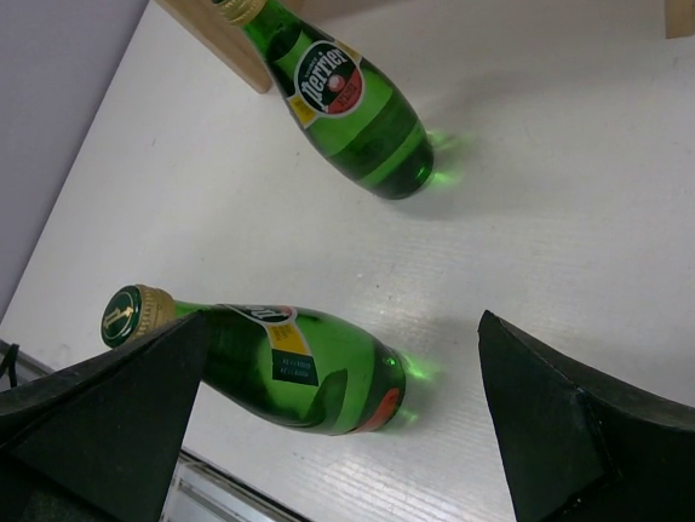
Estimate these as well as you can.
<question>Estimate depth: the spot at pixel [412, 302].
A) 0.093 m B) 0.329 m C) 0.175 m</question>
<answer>B</answer>
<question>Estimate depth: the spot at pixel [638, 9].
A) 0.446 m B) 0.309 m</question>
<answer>B</answer>
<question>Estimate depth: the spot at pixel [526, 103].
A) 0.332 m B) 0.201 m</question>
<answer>A</answer>
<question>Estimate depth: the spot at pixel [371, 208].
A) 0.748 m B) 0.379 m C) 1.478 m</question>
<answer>B</answer>
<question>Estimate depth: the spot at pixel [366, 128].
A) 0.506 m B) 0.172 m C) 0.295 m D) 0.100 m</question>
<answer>C</answer>
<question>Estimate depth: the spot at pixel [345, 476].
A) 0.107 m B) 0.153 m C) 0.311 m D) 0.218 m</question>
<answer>C</answer>
